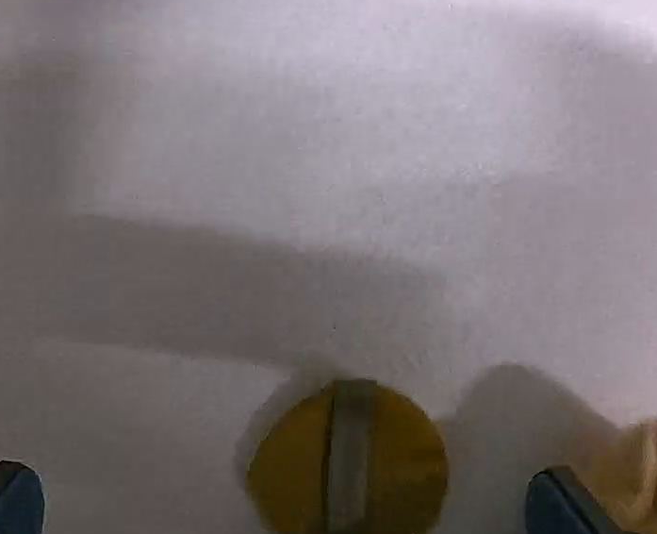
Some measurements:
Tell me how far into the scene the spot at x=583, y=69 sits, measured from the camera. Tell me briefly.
The spot at x=583, y=69 has a depth from the camera of 15.8 centimeters.
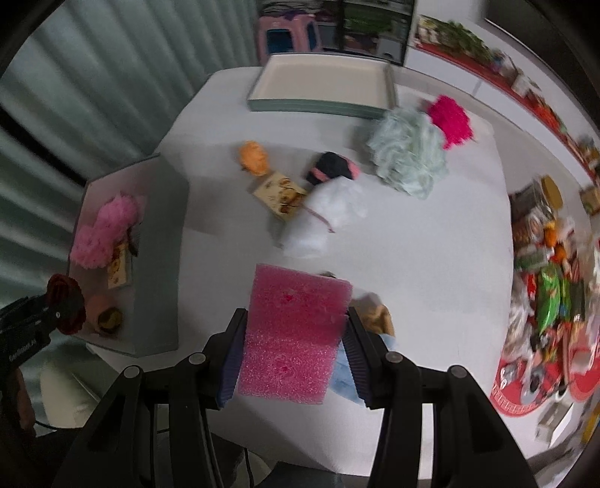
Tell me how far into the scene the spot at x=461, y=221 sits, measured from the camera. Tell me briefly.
The spot at x=461, y=221 has a depth from the camera of 29.9 centimeters.
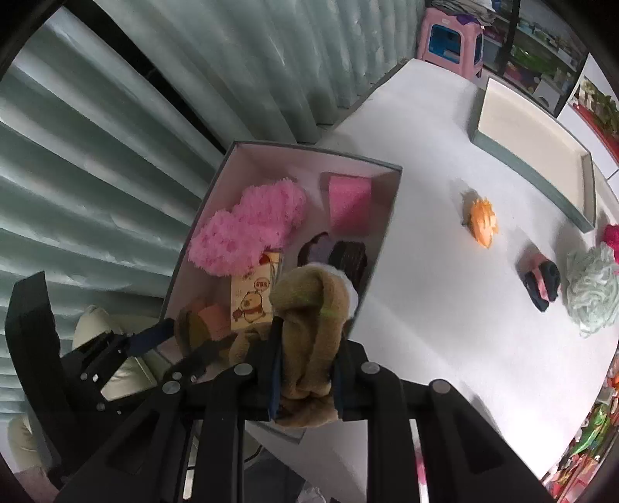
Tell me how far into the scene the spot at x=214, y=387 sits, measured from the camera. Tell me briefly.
The spot at x=214, y=387 has a depth from the camera of 6.5 centimeters.
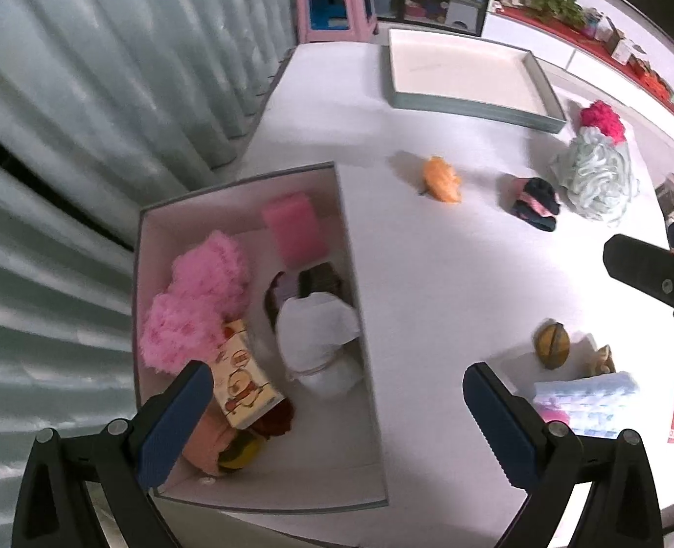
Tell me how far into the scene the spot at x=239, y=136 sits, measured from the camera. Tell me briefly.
The spot at x=239, y=136 has a depth from the camera of 105.9 centimeters.
